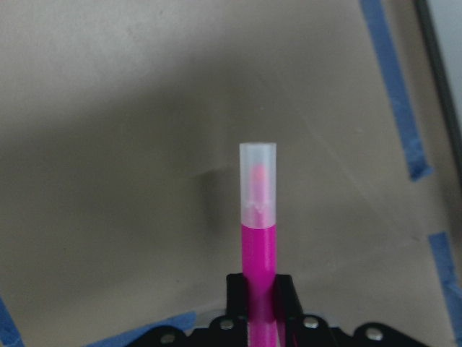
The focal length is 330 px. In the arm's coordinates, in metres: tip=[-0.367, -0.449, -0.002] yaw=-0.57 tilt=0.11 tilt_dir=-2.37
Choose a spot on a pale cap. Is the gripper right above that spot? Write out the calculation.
Pale cap: at (258, 174)
Spot straight below the gripper: (258, 294)
Offset right in the picture ≈ -0.001 m
Offset up in the picture ≈ 0.060 m
Picture right, in the arm's axes = (cos(yaw), sin(yaw)) = (cos(-0.57), sin(-0.57)) = (0.842, -0.540)
Picture up, in the arm's axes = (-sin(yaw), cos(yaw)) = (0.540, 0.842)
Move = offset right × picture right + offset up × picture up = -0.001 × (0.842, -0.540) + 0.060 × (0.540, 0.842) = (0.032, 0.051) m
Goal = tip + move = (-0.367, -0.449) + (0.032, 0.051) = (-0.335, -0.398) m
Distance to move = √(0.032² + 0.051²) = 0.060 m
Lined up (within 0.02 m)? 0.060 ≥ 0.02, so no
